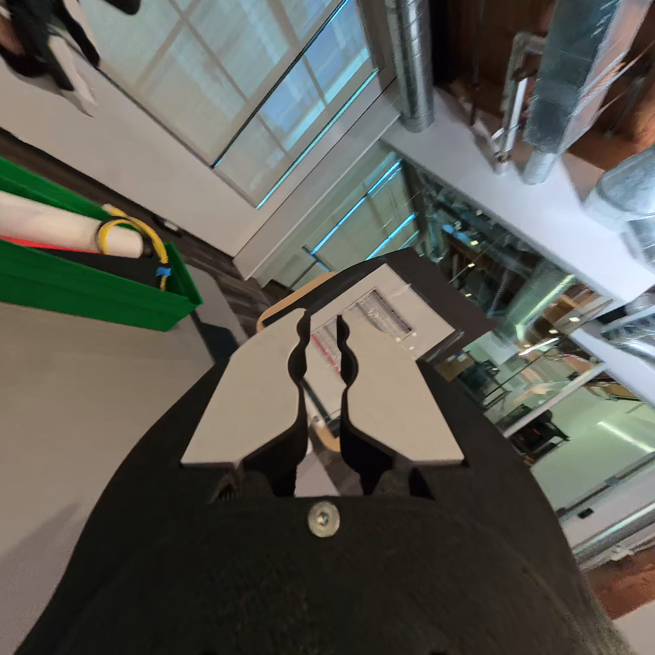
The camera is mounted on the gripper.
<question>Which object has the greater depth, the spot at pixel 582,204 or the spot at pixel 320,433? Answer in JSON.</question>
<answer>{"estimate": "spot at pixel 582,204"}</answer>
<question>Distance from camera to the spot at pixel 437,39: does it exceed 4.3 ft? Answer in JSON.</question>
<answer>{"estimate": true}</answer>
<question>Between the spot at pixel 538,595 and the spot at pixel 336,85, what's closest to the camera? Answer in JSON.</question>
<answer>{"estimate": "spot at pixel 538,595"}</answer>
